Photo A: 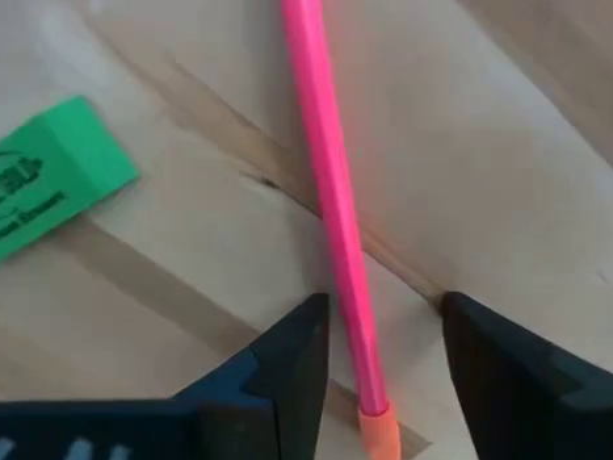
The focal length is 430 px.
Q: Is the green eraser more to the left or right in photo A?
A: left
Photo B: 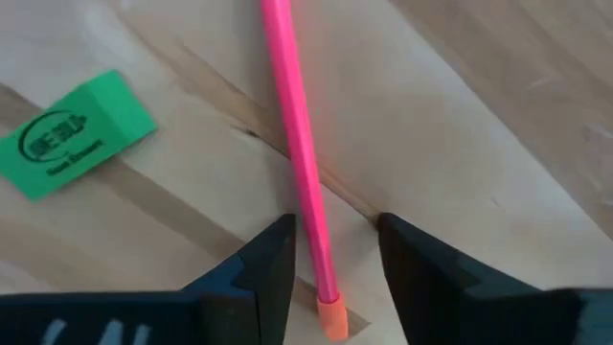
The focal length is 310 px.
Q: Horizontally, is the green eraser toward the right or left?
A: left
